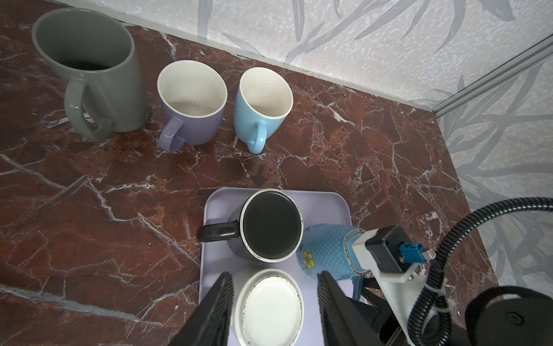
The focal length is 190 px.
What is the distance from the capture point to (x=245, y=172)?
1.119 ft

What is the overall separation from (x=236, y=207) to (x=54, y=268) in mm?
214

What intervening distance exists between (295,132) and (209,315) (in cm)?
37.4

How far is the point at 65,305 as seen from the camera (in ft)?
0.697

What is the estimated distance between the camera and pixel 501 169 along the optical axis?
0.566m

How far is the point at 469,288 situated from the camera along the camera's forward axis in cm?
45.7

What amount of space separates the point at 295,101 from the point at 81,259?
16.75 inches

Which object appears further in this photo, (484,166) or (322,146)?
(484,166)

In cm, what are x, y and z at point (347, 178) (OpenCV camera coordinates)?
(15.8, 1.3, 42.6)

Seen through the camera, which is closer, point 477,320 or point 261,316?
point 477,320

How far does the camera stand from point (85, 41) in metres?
0.225

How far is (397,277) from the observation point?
0.557 ft

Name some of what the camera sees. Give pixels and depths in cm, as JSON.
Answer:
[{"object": "cream mug", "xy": [271, 308], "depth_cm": 21.1}, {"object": "blue dotted mug", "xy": [326, 254], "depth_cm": 26.8}]

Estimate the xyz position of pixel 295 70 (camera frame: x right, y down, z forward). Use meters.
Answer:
(0.051, -0.244, 0.497)

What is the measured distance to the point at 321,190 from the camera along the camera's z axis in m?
0.390

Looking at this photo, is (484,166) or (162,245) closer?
(162,245)

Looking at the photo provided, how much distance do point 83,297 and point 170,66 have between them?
0.278m

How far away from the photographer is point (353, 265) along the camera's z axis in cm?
23.7
